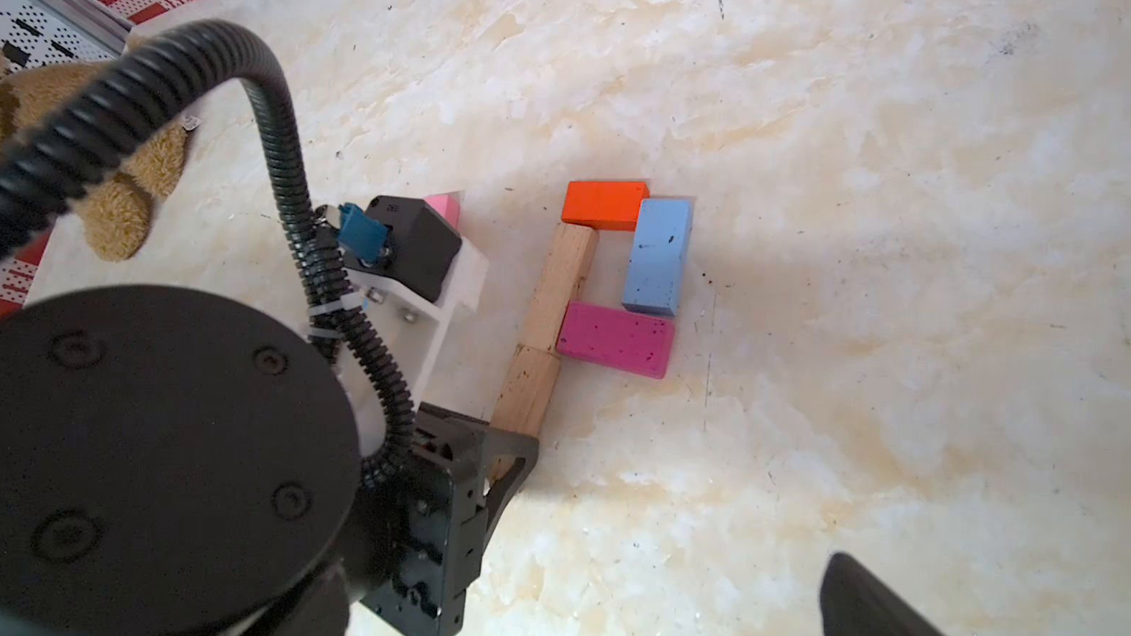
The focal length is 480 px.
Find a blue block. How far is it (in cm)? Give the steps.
Location: (663, 220)
Edges: (648, 314), (668, 198)
Span in the image = √((668 - 648)² + (314 - 198)²) = 118 px
Actual span ≈ 6.4 cm
Distance from the camera = focal length × actual span / span in the image = 480 × 6.4 / 118 = 26.0 cm
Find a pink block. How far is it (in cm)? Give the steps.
Location: (610, 337)
Edges: (563, 325), (669, 351)
Span in the image = √((669 - 563)² + (351 - 325)²) = 109 px
Actual span ≈ 6.2 cm
Distance from the camera = focal length × actual span / span in the image = 480 × 6.2 / 109 = 27.3 cm
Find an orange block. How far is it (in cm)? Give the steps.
Location: (601, 202)
Edges: (564, 206), (640, 206)
Span in the image = 640 - 564 = 76 px
Actual span ≈ 4.8 cm
Distance from the camera = focal length × actual span / span in the image = 480 × 4.8 / 76 = 30.3 cm
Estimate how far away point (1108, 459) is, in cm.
18.9
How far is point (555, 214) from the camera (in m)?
0.318
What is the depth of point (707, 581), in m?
0.226
